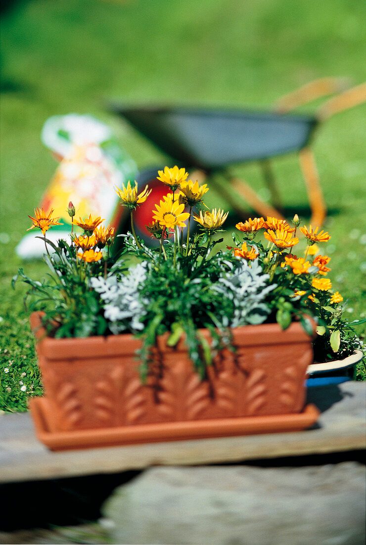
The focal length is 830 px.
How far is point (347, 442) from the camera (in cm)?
133.1
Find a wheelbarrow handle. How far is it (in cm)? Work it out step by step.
Position in the image: (311, 92)
Opposite edges: (274, 107), (348, 79)
Size in pixels = sqrt((348 - 274)^2 + (107 - 79)^2) = 79 px
Physical size ≈ 29.5 cm
Distance = focal length * physical size / size in pixels = 830 * 29.5 / 79 = 309.9 cm
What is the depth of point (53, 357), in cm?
129.3
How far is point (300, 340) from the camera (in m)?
1.321
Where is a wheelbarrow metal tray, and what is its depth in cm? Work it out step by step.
Position in the image: (219, 134)
Opposite edges: (113, 109), (309, 139)
Size in pixels = sqrt((309 - 113)^2 + (139 - 109)^2) = 198 px
Physical size ≈ 65.5 cm
Distance = focal length * physical size / size in pixels = 830 * 65.5 / 198 = 274.6 cm
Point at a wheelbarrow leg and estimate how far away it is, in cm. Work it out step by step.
Position in the image: (312, 187)
Opposite edges: (305, 147), (320, 225)
Size in pixels = sqrt((320 - 305)^2 + (225 - 147)^2) = 79 px
Physical size ≈ 28.2 cm
Distance = focal length * physical size / size in pixels = 830 * 28.2 / 79 = 296.3 cm
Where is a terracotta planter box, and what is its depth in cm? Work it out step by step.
Position in the image: (169, 390)
Opposite edges: (32, 401), (304, 379)
Size in pixels = sqrt((304 - 32)^2 + (401 - 379)^2) = 273 px
Physical size ≈ 43.4 cm
Distance = focal length * physical size / size in pixels = 830 * 43.4 / 273 = 131.9 cm
